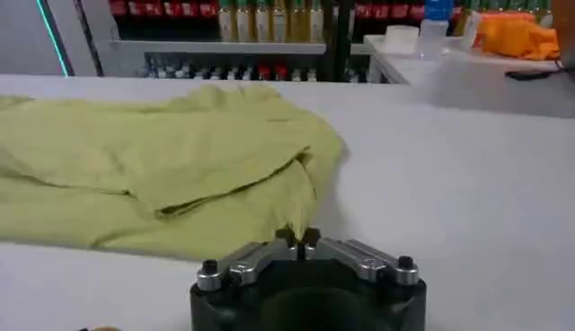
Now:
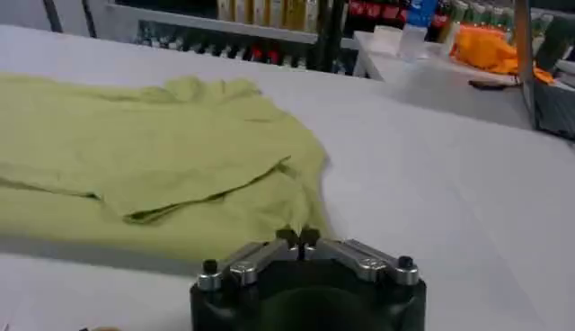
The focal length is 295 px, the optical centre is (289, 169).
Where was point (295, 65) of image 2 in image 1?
[304, 78]
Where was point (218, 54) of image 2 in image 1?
[225, 77]
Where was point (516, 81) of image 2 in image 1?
[557, 66]
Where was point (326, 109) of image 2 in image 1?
[351, 124]
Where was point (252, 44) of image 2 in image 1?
[258, 63]
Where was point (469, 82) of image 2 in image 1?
[506, 73]
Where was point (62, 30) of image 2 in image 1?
[75, 72]
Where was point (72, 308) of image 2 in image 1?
out of view
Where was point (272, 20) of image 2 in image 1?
[276, 35]
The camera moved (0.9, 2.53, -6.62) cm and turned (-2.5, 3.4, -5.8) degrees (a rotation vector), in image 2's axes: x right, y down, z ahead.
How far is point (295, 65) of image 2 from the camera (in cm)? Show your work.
Same point in image 1: (304, 78)
Lens distortion: small
With the camera's turn undone = (304, 78) rotated by (2.5, -3.4, 5.8) degrees = (296, 65)
Parallax in x = 296 − 295 = 1 px, too small to triangulate
Depth ≈ 134.2 cm
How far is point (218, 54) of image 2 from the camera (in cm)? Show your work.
Same point in image 1: (225, 77)
Lens distortion: small
With the camera's turn undone = (225, 77) rotated by (2.5, -3.4, 5.8) degrees = (216, 54)
Parallax in x = 216 − 218 = -2 px, too small to triangulate
Depth ≈ 132.7 cm
